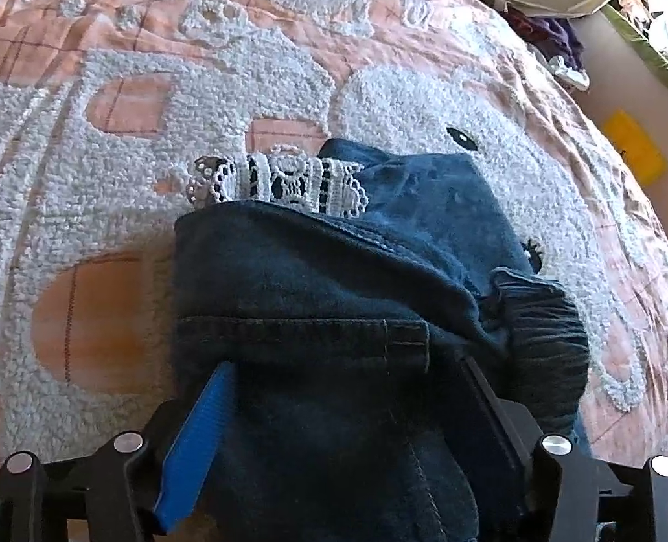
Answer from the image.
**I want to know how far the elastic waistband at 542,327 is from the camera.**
12.7 cm

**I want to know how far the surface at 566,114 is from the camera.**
44.7 cm

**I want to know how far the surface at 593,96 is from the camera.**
131.4 cm

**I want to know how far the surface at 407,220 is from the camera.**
18.9 cm

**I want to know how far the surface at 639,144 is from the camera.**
119.2 cm

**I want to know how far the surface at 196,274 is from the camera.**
11.9 cm

